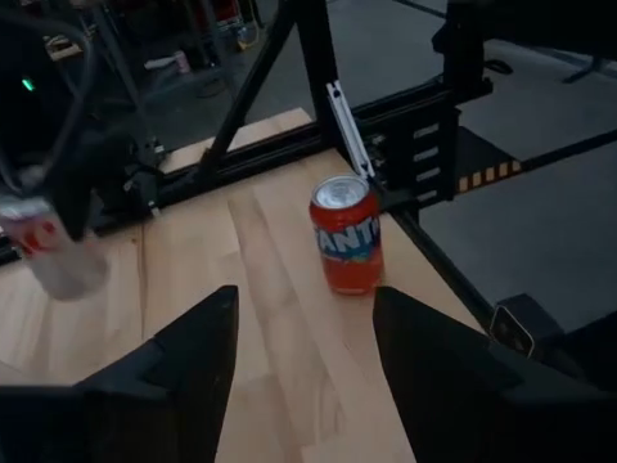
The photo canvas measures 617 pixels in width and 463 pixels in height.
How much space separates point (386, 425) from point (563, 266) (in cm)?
136.2

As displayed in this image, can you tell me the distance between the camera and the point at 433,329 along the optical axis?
0.08m

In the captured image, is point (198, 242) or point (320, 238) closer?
point (320, 238)

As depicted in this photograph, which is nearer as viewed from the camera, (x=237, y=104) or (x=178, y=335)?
(x=178, y=335)

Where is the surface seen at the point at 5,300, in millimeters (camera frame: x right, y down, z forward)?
(-435, 99, 556)

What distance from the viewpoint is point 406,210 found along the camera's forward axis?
54.3 cm

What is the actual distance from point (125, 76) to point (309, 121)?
206.6 cm

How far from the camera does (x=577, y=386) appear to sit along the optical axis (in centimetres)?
6.4

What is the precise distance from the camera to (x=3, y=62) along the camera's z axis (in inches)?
10.44

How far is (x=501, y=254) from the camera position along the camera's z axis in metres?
1.55

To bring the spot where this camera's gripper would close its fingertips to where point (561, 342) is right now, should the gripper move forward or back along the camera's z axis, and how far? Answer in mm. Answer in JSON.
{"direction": "forward", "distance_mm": 218}

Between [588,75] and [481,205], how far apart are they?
1.28 m

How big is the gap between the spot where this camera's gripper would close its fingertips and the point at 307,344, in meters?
0.32

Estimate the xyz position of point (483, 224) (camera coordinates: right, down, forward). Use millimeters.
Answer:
(676, -27, 1678)

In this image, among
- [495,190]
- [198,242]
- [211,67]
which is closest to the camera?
[198,242]

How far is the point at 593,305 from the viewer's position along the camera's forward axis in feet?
4.37

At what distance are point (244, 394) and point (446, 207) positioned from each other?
1.56m

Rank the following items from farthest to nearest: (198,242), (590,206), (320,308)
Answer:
(590,206) > (198,242) > (320,308)

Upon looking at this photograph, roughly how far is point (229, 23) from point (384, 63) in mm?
1348

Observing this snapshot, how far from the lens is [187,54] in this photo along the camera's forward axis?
9.198 ft

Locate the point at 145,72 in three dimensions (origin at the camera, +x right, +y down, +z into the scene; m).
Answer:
(-1.089, -1.064, 2.699)

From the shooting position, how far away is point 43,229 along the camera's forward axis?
34.2cm

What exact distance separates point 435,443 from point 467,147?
83.50 inches

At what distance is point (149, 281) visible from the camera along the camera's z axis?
0.53m

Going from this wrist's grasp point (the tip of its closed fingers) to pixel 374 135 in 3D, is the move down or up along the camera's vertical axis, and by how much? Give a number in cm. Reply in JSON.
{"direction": "up", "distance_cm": 17.7}

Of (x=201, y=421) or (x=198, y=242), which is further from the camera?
(x=198, y=242)

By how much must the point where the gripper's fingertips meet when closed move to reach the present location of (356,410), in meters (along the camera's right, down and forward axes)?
(0.040, 0.133, 0.248)
